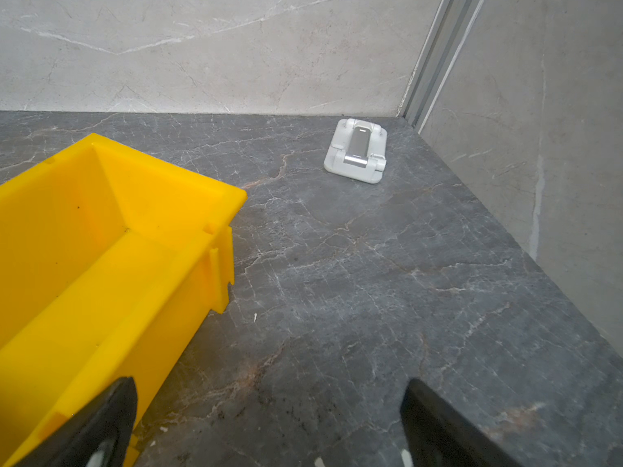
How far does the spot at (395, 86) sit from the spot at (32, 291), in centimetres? 48.2 cm
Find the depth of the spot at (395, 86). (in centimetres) 43.9 cm
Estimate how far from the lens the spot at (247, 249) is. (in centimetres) 22.8 cm
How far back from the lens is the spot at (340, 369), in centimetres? 18.0 cm
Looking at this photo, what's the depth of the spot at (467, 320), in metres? 0.222 m
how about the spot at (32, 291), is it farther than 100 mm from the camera Yes
